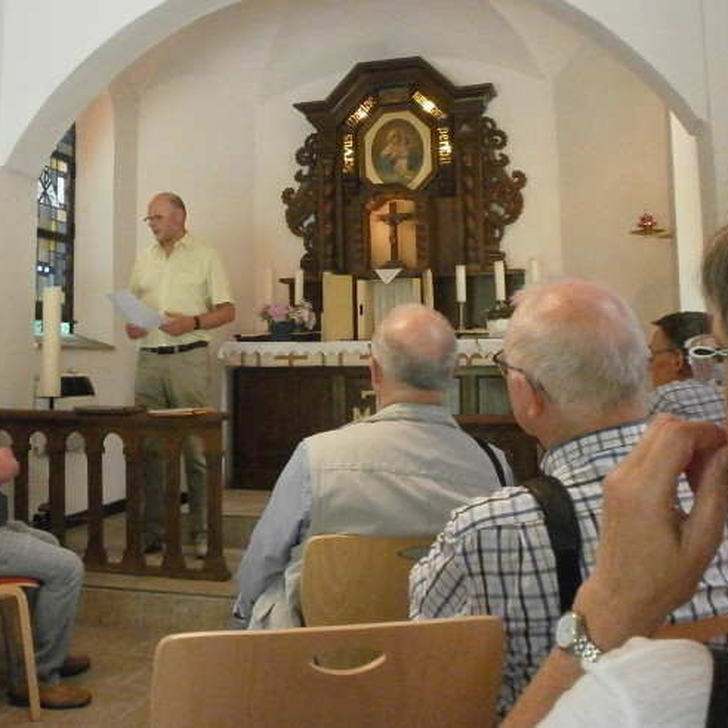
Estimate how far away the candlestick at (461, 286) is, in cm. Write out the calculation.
Opposite edges: (460, 264), (461, 303)
True size ≈ 29.5 cm
Size in the image = √((461 − 460)² + (303 − 264)²) = 39 px
Focal length ≈ 870 px
Distance from the camera = focal length × true size / size in the image = 870 × 29.5 / 39 = 658.1 cm
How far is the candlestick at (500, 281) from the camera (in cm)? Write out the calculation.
Opposite edges: (499, 260), (500, 302)
True size ≈ 32.1 cm
Size in the image = √((500 − 499)² + (302 − 260)²) = 42 px
Distance from the camera = focal length × true size / size in the image = 870 × 32.1 / 42 = 664.9 cm
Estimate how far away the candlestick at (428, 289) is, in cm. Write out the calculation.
Opposite edges: (427, 269), (429, 307)
True size ≈ 30.7 cm
Size in the image = √((429 − 427)² + (307 − 269)²) = 38 px
Distance from the camera = focal length × true size / size in the image = 870 × 30.7 / 38 = 702.9 cm
